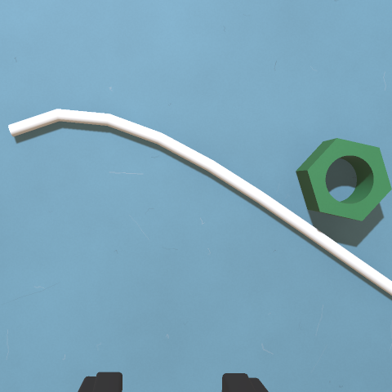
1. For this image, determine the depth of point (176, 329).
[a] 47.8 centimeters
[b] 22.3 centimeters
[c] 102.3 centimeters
b
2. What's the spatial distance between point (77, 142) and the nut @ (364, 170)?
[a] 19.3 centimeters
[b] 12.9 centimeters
b
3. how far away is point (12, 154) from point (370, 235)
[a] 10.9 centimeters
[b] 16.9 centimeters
b
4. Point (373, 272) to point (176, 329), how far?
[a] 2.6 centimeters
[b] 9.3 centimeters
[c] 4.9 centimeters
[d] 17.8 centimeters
b
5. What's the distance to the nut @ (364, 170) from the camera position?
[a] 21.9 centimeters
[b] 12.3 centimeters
a
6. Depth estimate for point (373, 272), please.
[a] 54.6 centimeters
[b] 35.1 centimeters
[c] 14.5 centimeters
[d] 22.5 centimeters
d
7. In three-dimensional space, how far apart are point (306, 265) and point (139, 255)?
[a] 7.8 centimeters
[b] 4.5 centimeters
a
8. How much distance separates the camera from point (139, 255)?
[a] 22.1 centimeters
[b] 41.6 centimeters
a
